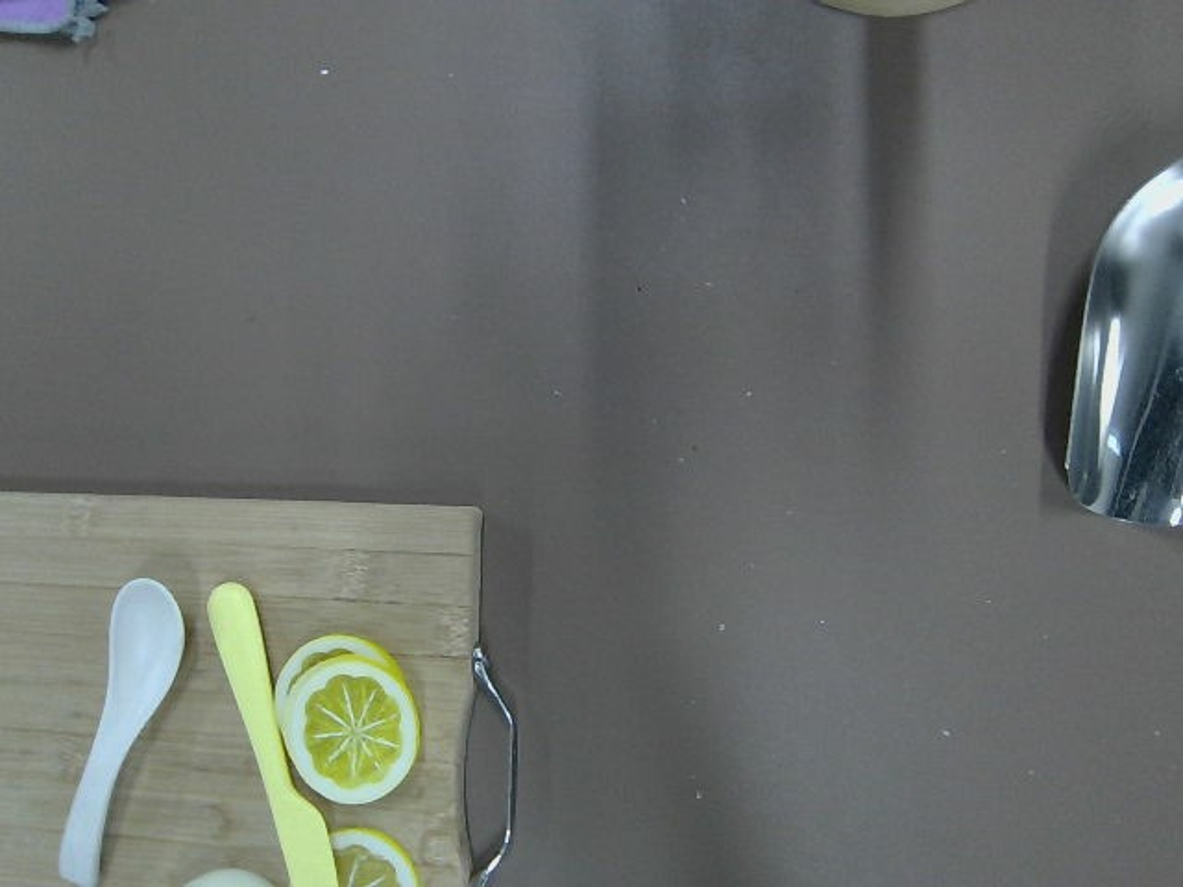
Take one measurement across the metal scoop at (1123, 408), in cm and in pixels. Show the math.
Actual size ≈ 12.5 cm
Edges: (1123, 206), (1123, 520)
Size in the image = 520 − 206 = 314 px
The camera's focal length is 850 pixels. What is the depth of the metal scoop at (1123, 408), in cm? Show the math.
Distance from the camera = focal length × actual size ÷ size in the image = 850 × 12.5 ÷ 314 = 33.8 cm
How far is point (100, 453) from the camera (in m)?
0.414
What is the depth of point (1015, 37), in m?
0.371
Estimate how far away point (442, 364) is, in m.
0.395
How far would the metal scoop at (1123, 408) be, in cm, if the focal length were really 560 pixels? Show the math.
Distance from the camera = focal length × actual size ÷ size in the image = 560 × 12.5 ÷ 314 = 22.3 cm
